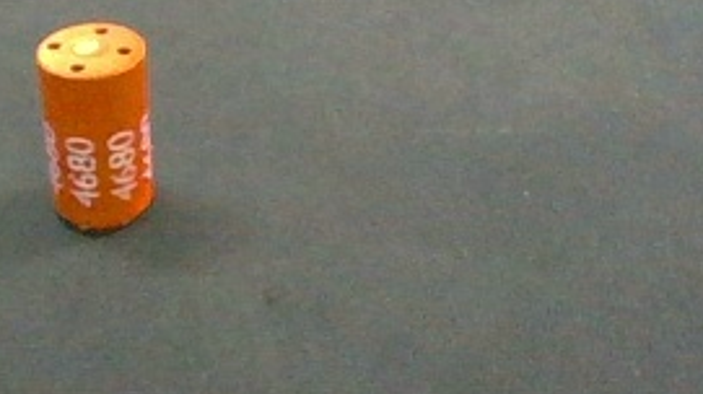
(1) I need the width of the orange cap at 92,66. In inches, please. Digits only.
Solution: 1.6
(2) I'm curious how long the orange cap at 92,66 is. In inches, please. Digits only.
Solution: 3.4
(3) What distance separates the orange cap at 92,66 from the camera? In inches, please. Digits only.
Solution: 16.1
